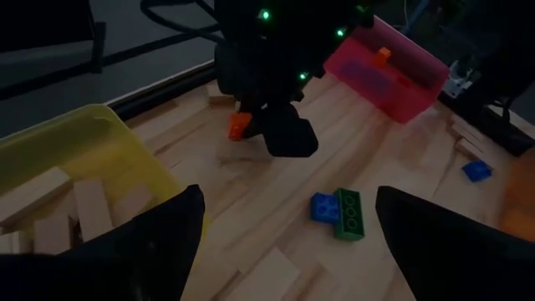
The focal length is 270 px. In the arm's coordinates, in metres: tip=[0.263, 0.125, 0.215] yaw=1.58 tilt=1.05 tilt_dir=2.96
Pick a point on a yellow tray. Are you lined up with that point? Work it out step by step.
Yellow tray: at (82, 142)
Where the gripper would land if lowered vertically: (214, 300)
Gap right in the picture ≈ -0.172 m
Gap up in the picture ≈ 0.146 m
Picture right, in the arm's axes = (cos(yaw), sin(yaw)) = (cos(1.58), sin(1.58)) = (-0.009, 1.000)
Picture up, in the arm's axes = (-sin(yaw), cos(yaw)) = (-1.000, -0.009)
Move = gap right · picture right + gap up · picture up = -0.172 · (-0.009, 1.000) + 0.146 · (-1.000, -0.009) = (-0.144, -0.173) m
Goal = tip + move = (0.263, 0.125) + (-0.144, -0.173) = (0.119, -0.048) m
Distance to move = √((-0.144)² + (-0.173)²) = 0.225 m
Lined up (within 0.02 m)? 0.225 ≥ 0.02, so no
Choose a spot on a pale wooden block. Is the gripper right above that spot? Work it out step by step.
Pale wooden block: at (53, 242)
Where the gripper would land if lowered vertically: (214, 300)
Gap right in the picture ≈ -0.150 m
Gap up in the picture ≈ 0.031 m
Picture right, in the arm's axes = (cos(yaw), sin(yaw)) = (cos(1.58), sin(1.58)) = (-0.009, 1.000)
Picture up, in the arm's axes = (-sin(yaw), cos(yaw)) = (-1.000, -0.009)
Move = gap right · picture right + gap up · picture up = -0.150 · (-0.009, 1.000) + 0.031 · (-1.000, -0.009) = (-0.030, -0.150) m
Goal = tip + move = (0.263, 0.125) + (-0.030, -0.150) = (0.233, -0.025) m
Distance to move = √((-0.030)² + (-0.150)²) = 0.153 m
Lined up (within 0.02 m)? 0.153 ≥ 0.02, so no
